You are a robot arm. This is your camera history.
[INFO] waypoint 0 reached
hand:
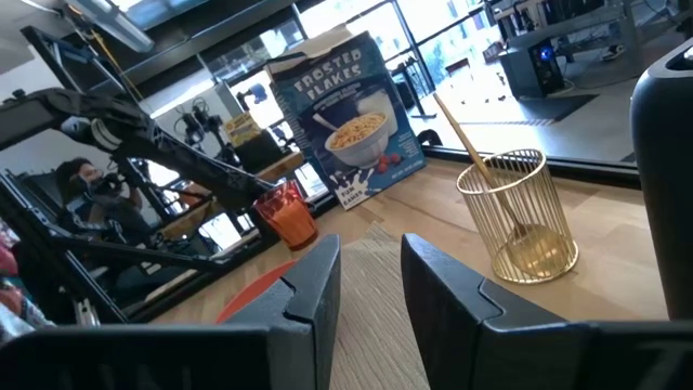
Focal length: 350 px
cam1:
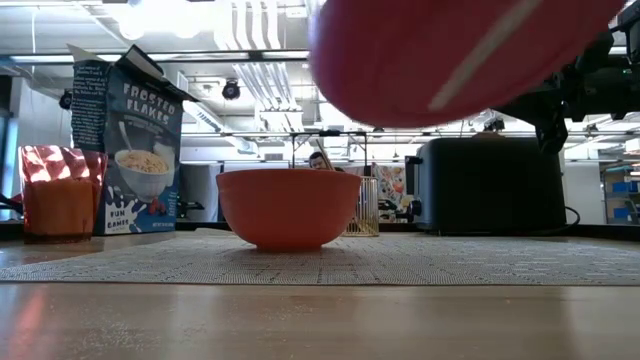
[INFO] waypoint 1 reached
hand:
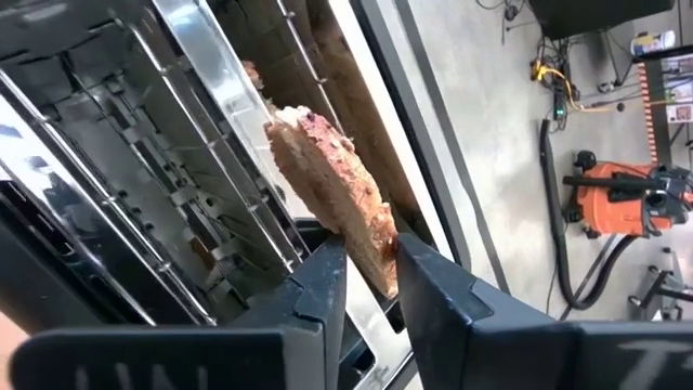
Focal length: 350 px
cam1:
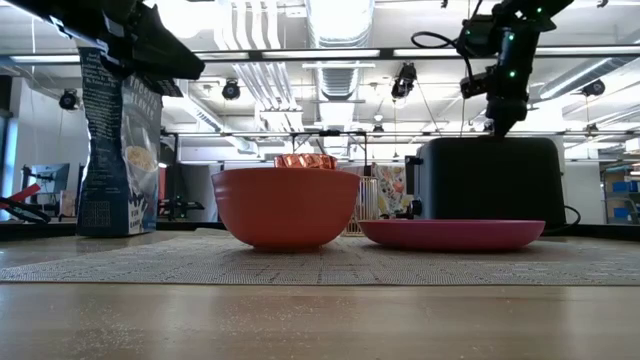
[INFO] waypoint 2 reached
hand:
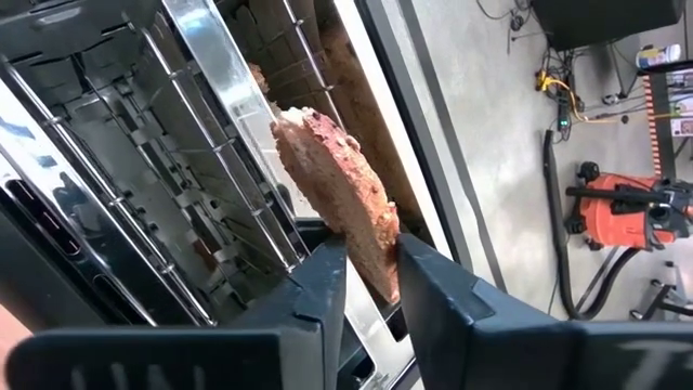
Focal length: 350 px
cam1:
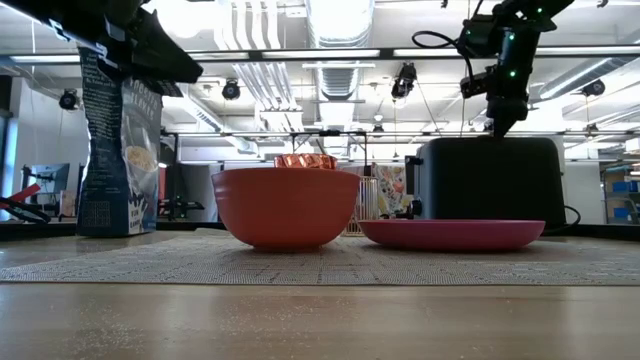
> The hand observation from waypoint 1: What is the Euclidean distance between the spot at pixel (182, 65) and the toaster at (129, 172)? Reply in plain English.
Close to 6.0 in.
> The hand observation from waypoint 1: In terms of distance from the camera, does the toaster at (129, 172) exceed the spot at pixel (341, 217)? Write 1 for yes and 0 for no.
1
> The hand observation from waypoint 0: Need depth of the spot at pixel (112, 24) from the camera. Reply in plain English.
That's 108.9 in.
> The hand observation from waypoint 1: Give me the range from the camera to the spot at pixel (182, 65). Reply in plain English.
Around 3.5 in.
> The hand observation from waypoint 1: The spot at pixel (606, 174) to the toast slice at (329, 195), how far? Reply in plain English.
approx 119.2 in
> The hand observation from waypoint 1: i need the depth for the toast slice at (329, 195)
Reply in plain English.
It's 4.0 in away.
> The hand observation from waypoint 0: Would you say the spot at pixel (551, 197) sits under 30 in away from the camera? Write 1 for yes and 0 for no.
1
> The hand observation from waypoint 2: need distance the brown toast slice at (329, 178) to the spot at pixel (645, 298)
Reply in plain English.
Just about 195.7 in.
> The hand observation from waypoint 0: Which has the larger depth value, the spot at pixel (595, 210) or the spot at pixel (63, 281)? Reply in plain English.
The spot at pixel (63, 281) sits farther back.
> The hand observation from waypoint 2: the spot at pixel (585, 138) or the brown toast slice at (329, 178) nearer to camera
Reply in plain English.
Pretty sure it's the brown toast slice at (329, 178).
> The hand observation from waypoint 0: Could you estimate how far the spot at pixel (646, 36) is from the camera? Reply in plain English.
The camera is 110.1 in from the spot at pixel (646, 36).
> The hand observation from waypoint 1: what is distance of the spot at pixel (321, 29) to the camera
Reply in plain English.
4.7 in from the camera.
